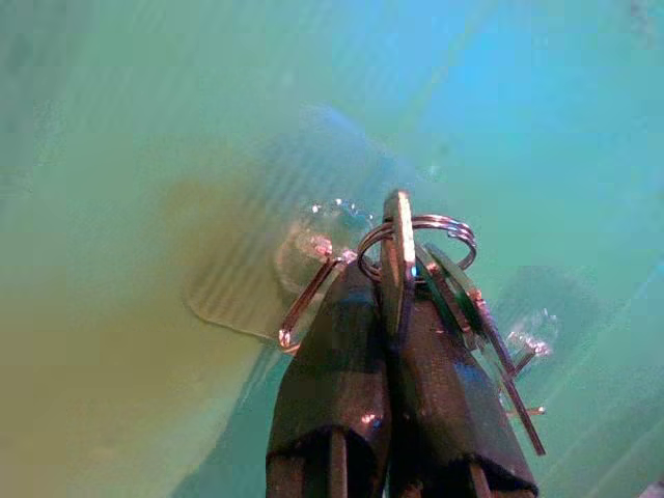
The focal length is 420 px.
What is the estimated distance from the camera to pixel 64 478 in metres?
0.108

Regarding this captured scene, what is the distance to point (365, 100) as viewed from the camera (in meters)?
0.091

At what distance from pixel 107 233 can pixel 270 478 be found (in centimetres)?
5.6

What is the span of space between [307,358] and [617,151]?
11.4 centimetres

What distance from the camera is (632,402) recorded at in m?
0.213

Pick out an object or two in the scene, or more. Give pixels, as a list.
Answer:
- clear adhesive hook [312, 250]

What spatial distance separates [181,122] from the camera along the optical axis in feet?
0.259

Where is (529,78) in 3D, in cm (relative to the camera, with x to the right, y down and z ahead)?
(4.8, -4.2, 10.4)

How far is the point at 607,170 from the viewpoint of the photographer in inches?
5.02

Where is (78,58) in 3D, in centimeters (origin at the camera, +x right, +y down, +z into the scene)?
(-4.1, -3.0, 6.7)

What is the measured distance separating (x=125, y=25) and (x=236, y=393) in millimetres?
89

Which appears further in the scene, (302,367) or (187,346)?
(187,346)

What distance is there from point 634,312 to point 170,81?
185mm

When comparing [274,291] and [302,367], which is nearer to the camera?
[302,367]

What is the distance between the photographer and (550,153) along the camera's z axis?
0.116 meters

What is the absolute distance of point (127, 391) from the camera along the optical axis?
0.104m

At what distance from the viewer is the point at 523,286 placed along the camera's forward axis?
0.447ft
